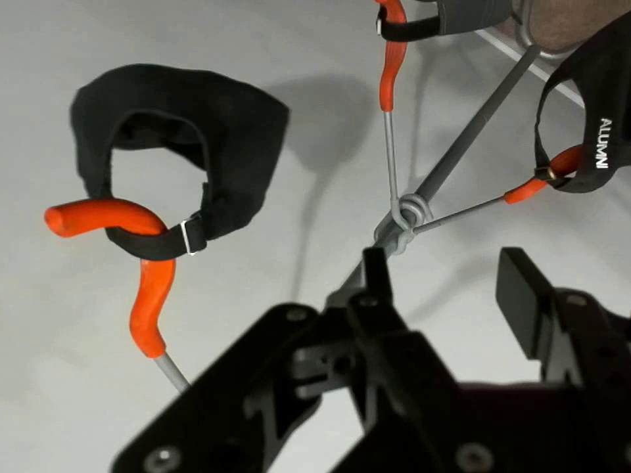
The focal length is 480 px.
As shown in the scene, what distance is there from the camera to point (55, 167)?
2.517ft

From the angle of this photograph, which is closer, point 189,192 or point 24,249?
point 24,249

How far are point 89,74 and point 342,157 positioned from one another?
472mm

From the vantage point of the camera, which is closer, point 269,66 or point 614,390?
point 614,390

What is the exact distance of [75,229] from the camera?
0.767 feet

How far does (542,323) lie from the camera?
0.126 meters

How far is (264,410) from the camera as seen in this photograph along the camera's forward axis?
9.8 cm

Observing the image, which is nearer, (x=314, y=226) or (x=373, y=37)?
(x=314, y=226)

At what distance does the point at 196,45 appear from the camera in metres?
1.010

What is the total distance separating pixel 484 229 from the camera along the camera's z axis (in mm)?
943

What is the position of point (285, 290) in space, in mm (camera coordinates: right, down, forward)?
(-45, 83, 752)

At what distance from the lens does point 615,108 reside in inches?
16.15

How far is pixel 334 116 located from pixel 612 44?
0.635 meters

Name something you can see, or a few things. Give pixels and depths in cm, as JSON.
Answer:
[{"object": "black cap", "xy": [242, 154], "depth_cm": 27.7}, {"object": "orange hook", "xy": [152, 296], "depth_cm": 29.5}, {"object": "orange-red hook", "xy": [122, 215], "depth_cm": 25.2}, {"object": "strap", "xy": [148, 248], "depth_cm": 27.5}]

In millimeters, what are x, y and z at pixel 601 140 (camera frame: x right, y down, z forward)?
(257, -87, 413)

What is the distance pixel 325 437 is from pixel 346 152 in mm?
540

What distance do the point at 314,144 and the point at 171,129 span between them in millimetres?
678

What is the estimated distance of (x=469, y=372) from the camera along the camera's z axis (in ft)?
2.504
